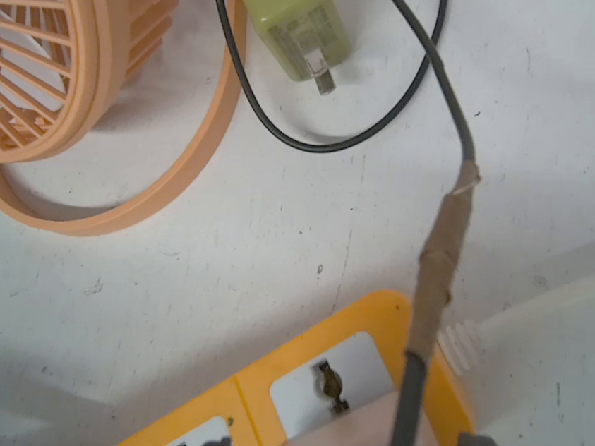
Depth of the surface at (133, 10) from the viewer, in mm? The depth is 147 mm.
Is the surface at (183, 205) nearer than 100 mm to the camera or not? no
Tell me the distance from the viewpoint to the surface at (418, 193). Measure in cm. About 16.5 cm.
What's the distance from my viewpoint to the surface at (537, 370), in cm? That's 15.0 cm.
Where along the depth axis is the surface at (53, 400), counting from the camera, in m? Looks like 0.194 m.
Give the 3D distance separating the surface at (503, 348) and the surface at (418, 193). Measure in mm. Just about 53 mm.
